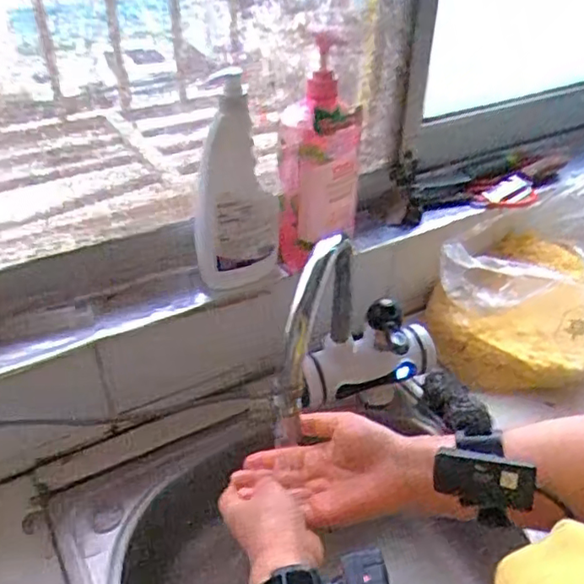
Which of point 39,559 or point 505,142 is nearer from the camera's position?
point 39,559

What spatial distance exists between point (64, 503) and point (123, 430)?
97 mm

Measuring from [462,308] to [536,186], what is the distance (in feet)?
0.85

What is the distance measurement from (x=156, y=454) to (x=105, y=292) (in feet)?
0.64

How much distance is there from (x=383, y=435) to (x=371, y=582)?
0.405 ft

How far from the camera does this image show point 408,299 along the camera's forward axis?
33.99 inches

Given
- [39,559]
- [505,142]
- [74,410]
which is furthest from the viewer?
[505,142]

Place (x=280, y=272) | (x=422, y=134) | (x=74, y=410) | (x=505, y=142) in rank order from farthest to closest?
1. (x=505, y=142)
2. (x=422, y=134)
3. (x=280, y=272)
4. (x=74, y=410)

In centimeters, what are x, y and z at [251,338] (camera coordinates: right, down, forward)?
(-5.0, 5.7, 72.9)

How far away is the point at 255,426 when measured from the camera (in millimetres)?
714

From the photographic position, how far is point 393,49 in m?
0.71

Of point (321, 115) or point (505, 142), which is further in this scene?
point (505, 142)

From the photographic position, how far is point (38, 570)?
1.918ft

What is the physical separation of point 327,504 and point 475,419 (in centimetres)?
25.3

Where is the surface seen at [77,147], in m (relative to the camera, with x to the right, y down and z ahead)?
(-0.314, -0.211, 0.872)

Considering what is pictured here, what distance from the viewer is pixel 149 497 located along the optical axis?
64.9 centimetres

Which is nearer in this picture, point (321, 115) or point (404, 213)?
point (321, 115)

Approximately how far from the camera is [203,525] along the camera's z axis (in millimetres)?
701

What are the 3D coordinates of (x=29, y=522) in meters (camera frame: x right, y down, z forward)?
(-0.271, 0.238, 0.617)

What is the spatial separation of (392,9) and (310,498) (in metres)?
0.53

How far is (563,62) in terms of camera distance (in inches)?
38.44

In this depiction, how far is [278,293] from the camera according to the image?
71.7 cm

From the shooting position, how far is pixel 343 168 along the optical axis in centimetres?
66.8
